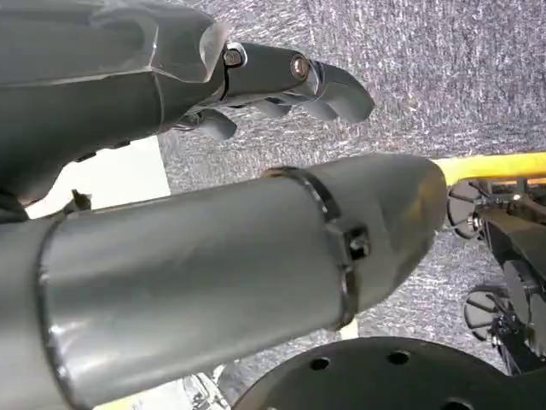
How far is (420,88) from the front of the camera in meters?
0.567

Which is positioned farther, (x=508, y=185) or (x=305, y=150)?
(x=305, y=150)

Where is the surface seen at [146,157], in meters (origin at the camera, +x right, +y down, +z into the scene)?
(-0.353, -0.132, 1.034)

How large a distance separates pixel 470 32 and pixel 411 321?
47.7cm

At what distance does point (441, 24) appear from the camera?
1.731 ft

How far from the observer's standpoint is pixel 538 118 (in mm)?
477

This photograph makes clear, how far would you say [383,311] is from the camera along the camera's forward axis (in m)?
0.703

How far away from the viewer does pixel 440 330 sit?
2.094 ft

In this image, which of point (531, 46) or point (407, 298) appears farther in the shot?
point (407, 298)

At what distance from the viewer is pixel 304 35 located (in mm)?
678

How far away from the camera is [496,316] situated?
1.826ft

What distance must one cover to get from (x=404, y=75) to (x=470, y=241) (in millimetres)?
279

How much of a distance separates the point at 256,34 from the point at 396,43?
0.297 meters

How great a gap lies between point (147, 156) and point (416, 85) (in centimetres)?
74.1

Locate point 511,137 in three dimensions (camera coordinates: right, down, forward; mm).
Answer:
(326, -93, 502)

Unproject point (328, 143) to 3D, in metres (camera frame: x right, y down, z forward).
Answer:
(0.104, -0.115, 0.692)

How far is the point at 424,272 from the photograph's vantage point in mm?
637

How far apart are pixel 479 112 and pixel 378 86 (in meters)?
0.162

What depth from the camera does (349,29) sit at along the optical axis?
0.620 m

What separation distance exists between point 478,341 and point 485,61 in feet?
1.422

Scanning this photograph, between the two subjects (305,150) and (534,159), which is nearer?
(534,159)
